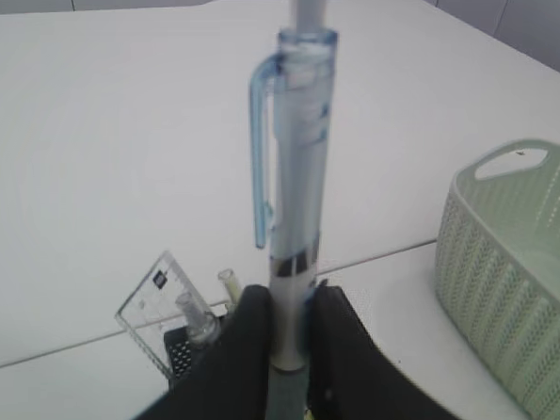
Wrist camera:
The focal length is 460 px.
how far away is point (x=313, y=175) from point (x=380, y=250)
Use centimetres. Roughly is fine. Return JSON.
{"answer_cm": 28}
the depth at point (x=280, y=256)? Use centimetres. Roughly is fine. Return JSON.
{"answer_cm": 11}
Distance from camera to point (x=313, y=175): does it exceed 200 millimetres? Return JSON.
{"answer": false}
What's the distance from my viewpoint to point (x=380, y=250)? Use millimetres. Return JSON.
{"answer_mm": 363}
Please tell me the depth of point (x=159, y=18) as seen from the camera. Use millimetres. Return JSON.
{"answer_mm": 705}
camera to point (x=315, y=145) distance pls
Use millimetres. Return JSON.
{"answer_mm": 91}
